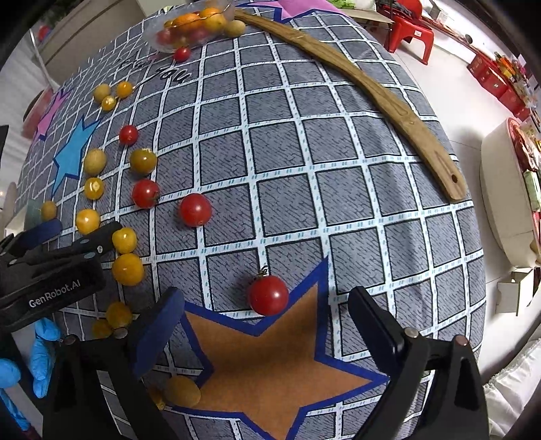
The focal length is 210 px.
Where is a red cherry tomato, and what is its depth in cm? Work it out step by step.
Position in the image: (194, 208)
Edge pixels: (181, 219), (209, 201)
Apparent size = √((209 − 181)² + (219 − 201)²) = 33 px
Physical size ≈ 2.0 cm
Distance from the camera = focal length × physical size / apparent size = 210 × 2.0 / 33 = 12.7 cm
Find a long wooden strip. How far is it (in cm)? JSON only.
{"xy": [423, 139], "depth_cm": 11.8}
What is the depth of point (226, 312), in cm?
12.3
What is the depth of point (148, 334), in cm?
6.4
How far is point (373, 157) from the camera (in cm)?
12.8
